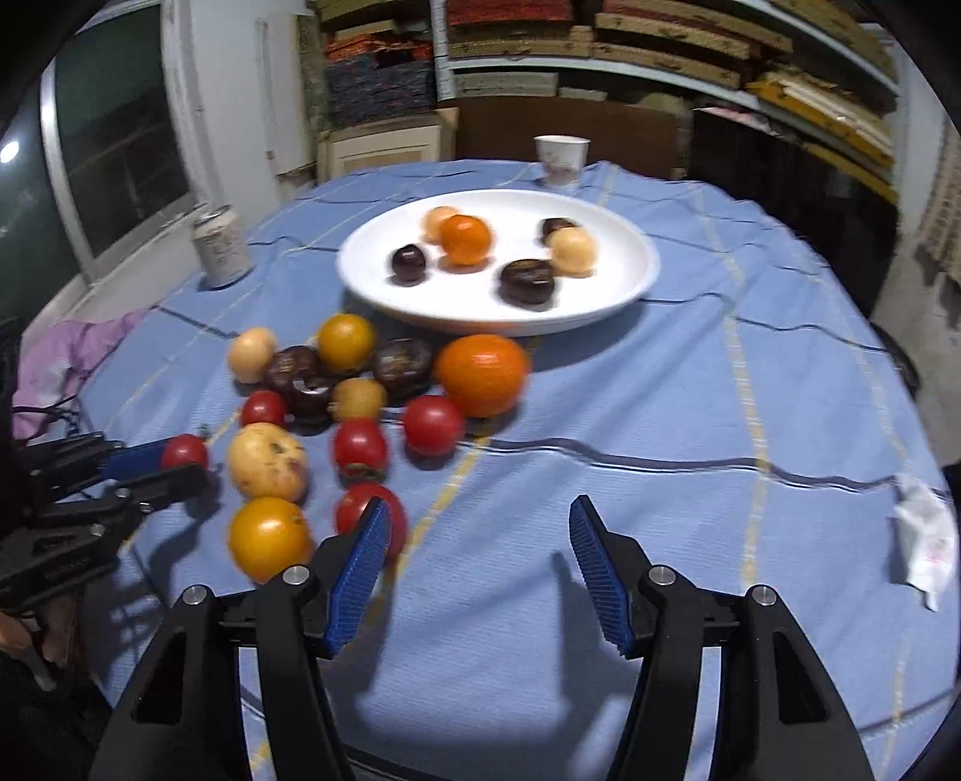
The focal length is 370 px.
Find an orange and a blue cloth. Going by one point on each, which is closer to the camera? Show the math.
Orange: at (482, 374), depth ≈ 17.3 cm
Blue cloth: at (721, 391), depth ≈ 20.0 cm
Comparison: 17.3 < 20.0
Answer: orange
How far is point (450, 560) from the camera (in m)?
0.144
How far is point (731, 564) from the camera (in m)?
0.129
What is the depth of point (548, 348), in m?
0.232
